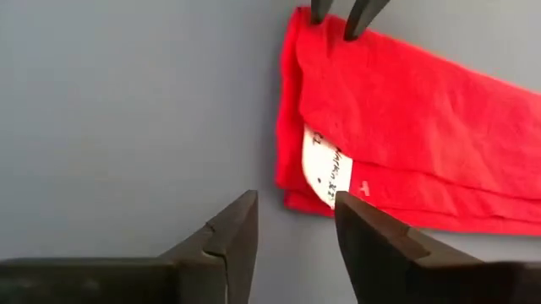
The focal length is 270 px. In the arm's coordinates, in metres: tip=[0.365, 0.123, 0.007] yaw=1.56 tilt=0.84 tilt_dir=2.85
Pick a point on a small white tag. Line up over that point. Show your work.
Small white tag: pixel (327, 165)
Spot straight below the gripper: (283, 208)
Error right in the image ≈ 0.018 m
Error up in the image ≈ 0.019 m
Image right, in the arm's axes = (cos(yaw), sin(yaw)) = (cos(1.56), sin(1.56)) = (0.011, 1.000)
Image up, in the arm's axes = (-sin(yaw), cos(yaw)) = (-1.000, 0.011)
Move = error right * image right + error up * image up = 0.018 * (0.011, 1.000) + 0.019 * (-1.000, 0.011) = (-0.019, 0.018) m
Target = tip + move = (0.365, 0.123) + (-0.019, 0.018) = (0.346, 0.141) m
Distance to move = sqrt((-0.019)^2 + 0.018^2) = 0.026 m
Lined up to begin with (within 0.02 m)? 0.026 >= 0.02, so no
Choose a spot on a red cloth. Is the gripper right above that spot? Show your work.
Red cloth: pixel (434, 127)
Spot straight below the gripper: (283, 208)
Error right in the image ≈ 0.091 m
Error up in the image ≈ 0.052 m
Image right, in the arm's axes = (cos(yaw), sin(yaw)) = (cos(1.56), sin(1.56)) = (0.011, 1.000)
Image up, in the arm's axes = (-sin(yaw), cos(yaw)) = (-1.000, 0.011)
Move = error right * image right + error up * image up = 0.091 * (0.011, 1.000) + 0.052 * (-1.000, 0.011) = (-0.051, 0.092) m
Target = tip + move = (0.365, 0.123) + (-0.051, 0.092) = (0.314, 0.215) m
Distance to move = sqrt((-0.051)^2 + 0.092^2) = 0.105 m
Lined up (within 0.02 m)? 0.105 >= 0.02, so no
